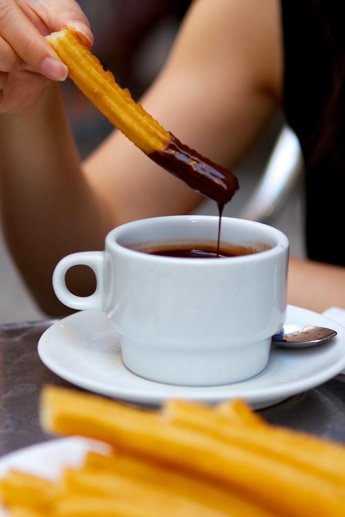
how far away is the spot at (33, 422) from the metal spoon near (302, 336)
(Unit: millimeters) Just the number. 136
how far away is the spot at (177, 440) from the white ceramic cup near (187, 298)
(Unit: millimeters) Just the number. 109
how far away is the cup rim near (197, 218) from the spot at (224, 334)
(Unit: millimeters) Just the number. 89
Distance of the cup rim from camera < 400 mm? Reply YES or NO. NO
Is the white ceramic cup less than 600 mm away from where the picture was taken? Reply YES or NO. YES
